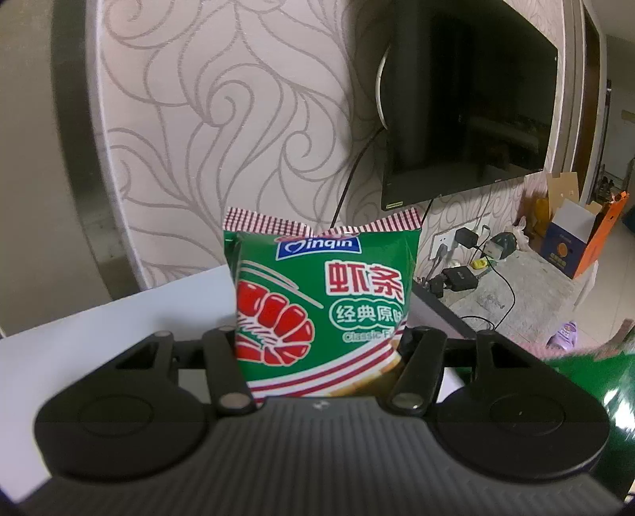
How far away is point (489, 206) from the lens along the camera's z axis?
3.151 ft

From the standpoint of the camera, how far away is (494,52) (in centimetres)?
51.7

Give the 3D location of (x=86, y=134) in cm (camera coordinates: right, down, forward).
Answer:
(-29.7, -13.8, 26.4)

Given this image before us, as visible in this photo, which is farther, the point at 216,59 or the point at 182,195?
the point at 182,195

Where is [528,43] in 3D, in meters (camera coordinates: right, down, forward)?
(0.634, -0.615, 0.570)

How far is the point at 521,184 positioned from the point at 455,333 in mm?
1165

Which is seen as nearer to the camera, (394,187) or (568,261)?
(394,187)

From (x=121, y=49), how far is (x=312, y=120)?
1.145 ft

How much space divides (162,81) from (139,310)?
31.8 cm

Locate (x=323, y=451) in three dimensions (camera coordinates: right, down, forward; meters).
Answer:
(0.000, 0.039, 0.046)

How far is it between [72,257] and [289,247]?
1.372 ft

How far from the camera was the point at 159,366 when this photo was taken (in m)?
0.072

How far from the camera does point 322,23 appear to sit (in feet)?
1.330

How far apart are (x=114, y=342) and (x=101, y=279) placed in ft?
0.522

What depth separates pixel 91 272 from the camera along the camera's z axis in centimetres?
34.7

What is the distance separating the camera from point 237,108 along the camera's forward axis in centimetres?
41.7

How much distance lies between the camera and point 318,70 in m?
0.448

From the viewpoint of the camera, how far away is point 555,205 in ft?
3.239

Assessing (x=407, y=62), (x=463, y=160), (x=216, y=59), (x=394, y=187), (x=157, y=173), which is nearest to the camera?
(x=216, y=59)

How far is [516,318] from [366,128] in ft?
2.401

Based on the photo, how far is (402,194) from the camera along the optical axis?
0.566m

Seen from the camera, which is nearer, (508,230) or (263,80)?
(263,80)

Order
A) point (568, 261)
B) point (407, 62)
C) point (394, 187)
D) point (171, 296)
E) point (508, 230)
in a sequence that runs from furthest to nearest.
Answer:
point (508, 230) > point (568, 261) > point (394, 187) > point (407, 62) > point (171, 296)
